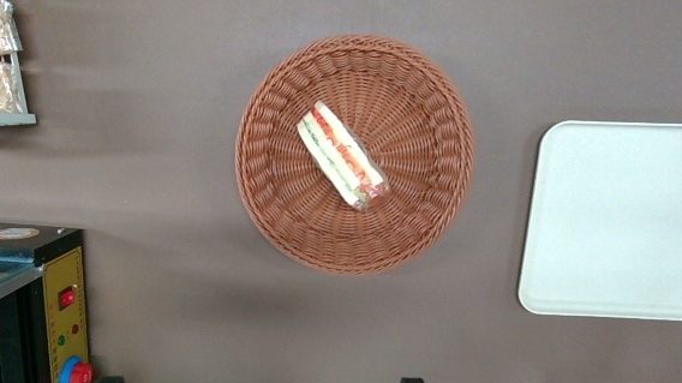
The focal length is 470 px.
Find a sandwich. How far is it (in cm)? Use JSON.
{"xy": [341, 157], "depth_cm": 53.1}
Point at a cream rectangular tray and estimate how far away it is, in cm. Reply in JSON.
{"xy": [604, 216], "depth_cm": 62.3}
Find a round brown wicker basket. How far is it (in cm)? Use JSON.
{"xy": [418, 199], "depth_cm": 61.8}
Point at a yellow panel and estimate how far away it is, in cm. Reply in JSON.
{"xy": [64, 324], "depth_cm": 63.7}
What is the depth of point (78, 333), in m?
0.681
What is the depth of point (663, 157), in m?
0.599
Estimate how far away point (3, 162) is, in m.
0.665
